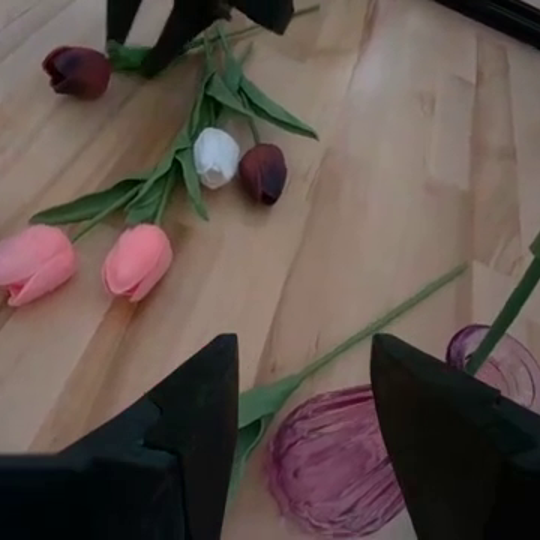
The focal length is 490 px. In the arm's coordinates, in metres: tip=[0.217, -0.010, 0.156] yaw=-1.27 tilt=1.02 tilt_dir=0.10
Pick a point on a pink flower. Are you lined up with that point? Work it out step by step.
Pink flower: pixel (138, 255)
Going straight down, the gripper lands at: (181, 506)
Offset right in the image ≈ -0.042 m
Offset up in the image ≈ 0.125 m
Image right, in the arm's axes = (cos(yaw), sin(yaw)) = (cos(-1.27), sin(-1.27)) = (0.296, -0.955)
Image up, in the arm's axes = (-sin(yaw), cos(yaw)) = (0.955, 0.296)
Move = offset right · image right + offset up · image up = -0.042 · (0.296, -0.955) + 0.125 · (0.955, 0.296) = (0.107, 0.077) m
Goal = tip + move = (0.217, -0.010) + (0.107, 0.077) = (0.324, 0.067) m
Distance to move = √(0.107² + 0.077²) = 0.132 m
Lined up (within 0.02 m)? 0.132 ≥ 0.02, so no
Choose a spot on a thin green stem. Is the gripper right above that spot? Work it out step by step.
Thin green stem: pixel (432, 287)
Going straight down, the gripper lands at: (181, 506)
Offset right in the image ≈ 0.170 m
Offset up in the image ≈ 0.158 m
Image right, in the arm's axes = (cos(yaw), sin(yaw)) = (cos(-1.27), sin(-1.27)) = (0.296, -0.955)
Image up, in the arm's axes = (-sin(yaw), cos(yaw)) = (0.955, 0.296)
Move = offset right · image right + offset up · image up = 0.170 · (0.296, -0.955) + 0.158 · (0.955, 0.296) = (0.201, -0.116) m
Goal = tip + move = (0.217, -0.010) + (0.201, -0.116) = (0.418, -0.126) m
Distance to move = √(0.201² + (-0.116)²) = 0.232 m
Lined up (within 0.02 m)? 0.232 ≥ 0.02, so no
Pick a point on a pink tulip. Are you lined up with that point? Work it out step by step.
Pink tulip: pixel (32, 261)
Going straight down, the gripper lands at: (181, 506)
Offset right in the image ≈ -0.096 m
Offset up in the image ≈ 0.112 m
Image right, in the arm's axes = (cos(yaw), sin(yaw)) = (cos(-1.27), sin(-1.27)) = (0.296, -0.955)
Image up, in the arm's axes = (-sin(yaw), cos(yaw)) = (0.955, 0.296)
Move = offset right · image right + offset up · image up = -0.096 · (0.296, -0.955) + 0.112 · (0.955, 0.296) = (0.079, 0.125) m
Goal = tip + move = (0.217, -0.010) + (0.079, 0.125) = (0.296, 0.115) m
Distance to move = √(0.079² + 0.125²) = 0.148 m
Lined up (within 0.02 m)? 0.148 ≥ 0.02, so no
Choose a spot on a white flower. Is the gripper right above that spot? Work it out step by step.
White flower: pixel (216, 144)
Going straight down, the gripper lands at: (181, 506)
Offset right in the image ≈ -0.004 m
Offset up in the image ≈ 0.226 m
Image right, in the arm's axes = (cos(yaw), sin(yaw)) = (cos(-1.27), sin(-1.27)) = (0.296, -0.955)
Image up, in the arm's axes = (-sin(yaw), cos(yaw)) = (0.955, 0.296)
Move = offset right · image right + offset up · image up = -0.004 · (0.296, -0.955) + 0.226 · (0.955, 0.296) = (0.215, 0.071) m
Goal = tip + move = (0.217, -0.010) + (0.215, 0.071) = (0.432, 0.061) m
Distance to move = √(0.215² + 0.071²) = 0.226 m
Lined up (within 0.02 m)? 0.226 ≥ 0.02, so no
